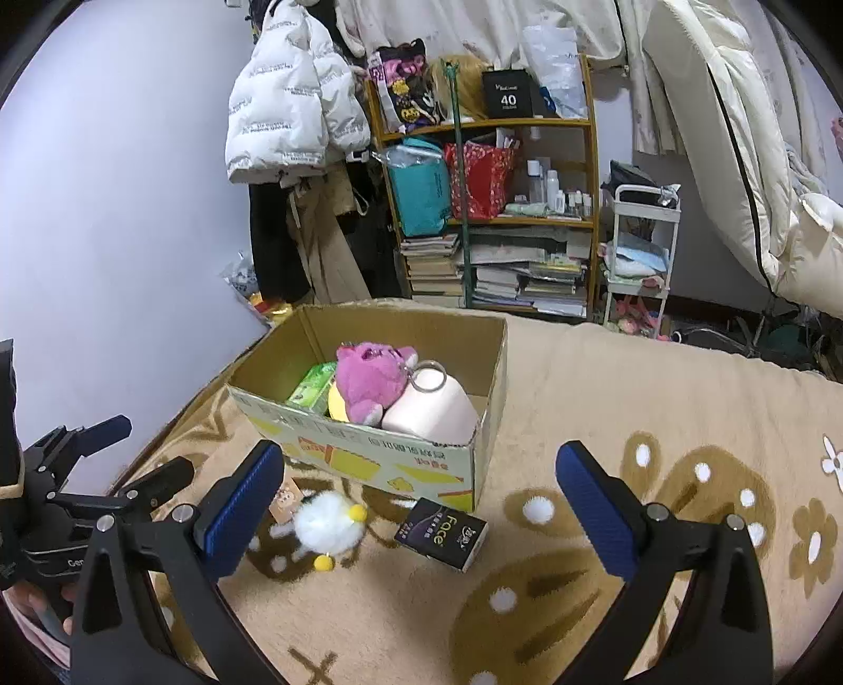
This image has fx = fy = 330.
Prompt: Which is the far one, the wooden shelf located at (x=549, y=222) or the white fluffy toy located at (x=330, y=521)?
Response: wooden shelf

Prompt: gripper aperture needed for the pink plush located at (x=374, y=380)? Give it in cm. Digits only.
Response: 5

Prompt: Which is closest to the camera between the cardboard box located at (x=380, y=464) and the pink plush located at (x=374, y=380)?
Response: pink plush

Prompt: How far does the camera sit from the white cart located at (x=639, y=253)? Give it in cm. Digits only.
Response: 77

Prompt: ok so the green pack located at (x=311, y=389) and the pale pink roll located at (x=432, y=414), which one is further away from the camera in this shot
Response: green pack

